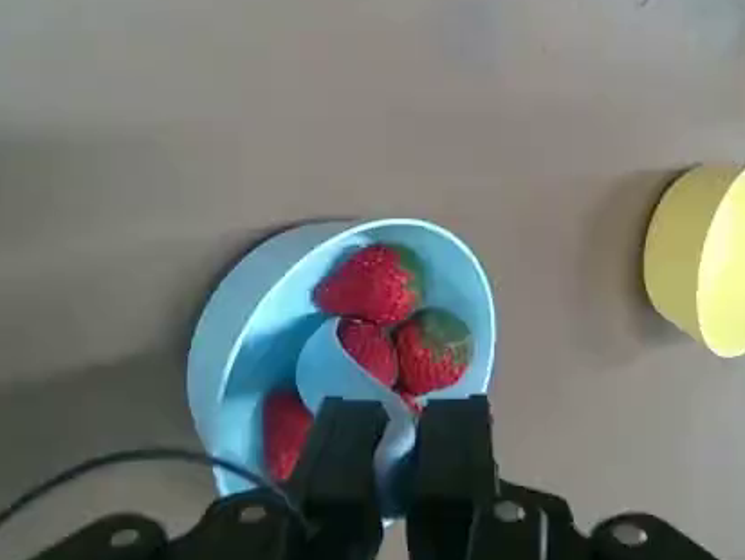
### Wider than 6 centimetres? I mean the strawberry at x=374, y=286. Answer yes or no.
No

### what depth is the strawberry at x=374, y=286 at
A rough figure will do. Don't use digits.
Twenty-five centimetres

